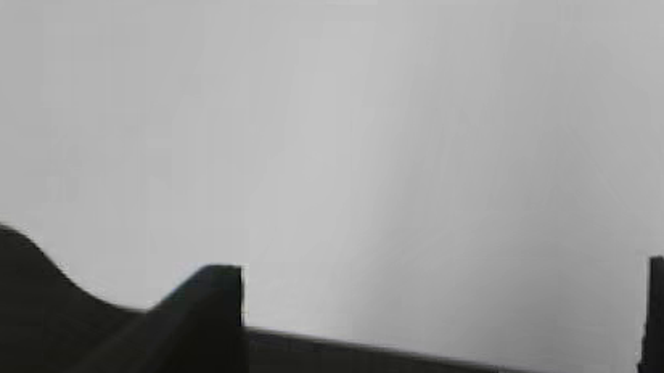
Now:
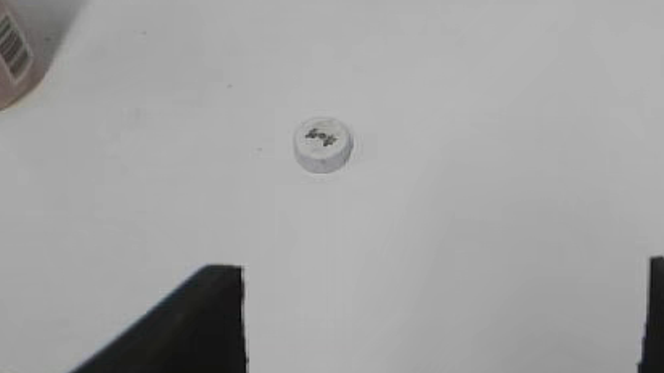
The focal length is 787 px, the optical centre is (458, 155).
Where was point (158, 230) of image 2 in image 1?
[145, 55]
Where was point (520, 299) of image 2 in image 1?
[546, 150]
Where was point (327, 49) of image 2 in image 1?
out of view
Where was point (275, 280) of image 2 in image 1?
[278, 118]
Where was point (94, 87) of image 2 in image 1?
out of view
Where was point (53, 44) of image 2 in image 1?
out of view
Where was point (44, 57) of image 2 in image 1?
out of view
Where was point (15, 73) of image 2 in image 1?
out of view
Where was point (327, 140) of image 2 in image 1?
out of view
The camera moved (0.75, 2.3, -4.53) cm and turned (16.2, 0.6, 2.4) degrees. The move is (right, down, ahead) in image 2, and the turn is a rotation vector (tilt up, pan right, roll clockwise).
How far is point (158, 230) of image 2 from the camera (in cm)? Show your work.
In image 1: (145, 55)
Lens distortion: small
Corrected for the turn = (145, 55) rotated by (-16.2, -0.6, -2.4) degrees = (134, 293)
Disparity in y = 293 - 230 = 63 px
Pixels from centre = 293 - 155 = 138 px
Depth = (focal length × move down - pixels from centre × move ahead) / disparity = (787 × 2.3 - 138 × (-4.53)) / 63 = (1810.1 - (-625.14)) / 63 = 2435.24 / 63 = 38.7 cm
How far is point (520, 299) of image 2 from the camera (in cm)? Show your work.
In image 1: (546, 150)
Lens distortion: small
Corrected for the turn = (546, 150) rotated by (-16.2, -0.6, -2.4) degrees = (545, 374)
Disparity in y = 374 - 299 = 75 px
Pixels from centre = 374 - 155 = 219 px
Depth = (focal length × move down - pixels from centre × move ahead) / disparity = (787 × 2.3 - 219 × (-4.53)) / 75 = (1810.1 - (-992.07)) / 75 = 2802.17 / 75 = 37.4 cm
